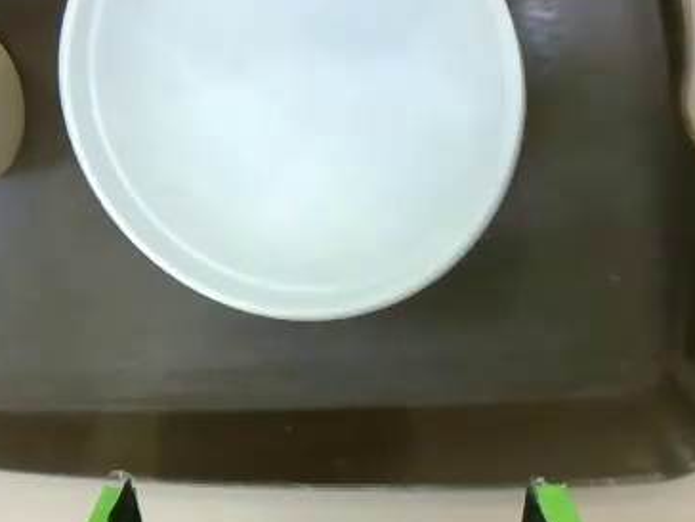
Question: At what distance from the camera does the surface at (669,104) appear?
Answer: About 7.2 inches.

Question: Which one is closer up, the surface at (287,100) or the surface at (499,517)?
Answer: The surface at (287,100).

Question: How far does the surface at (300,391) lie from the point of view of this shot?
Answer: About 10.1 inches.

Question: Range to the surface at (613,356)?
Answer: About 8.6 inches.

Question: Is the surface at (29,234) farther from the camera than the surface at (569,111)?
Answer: Yes.

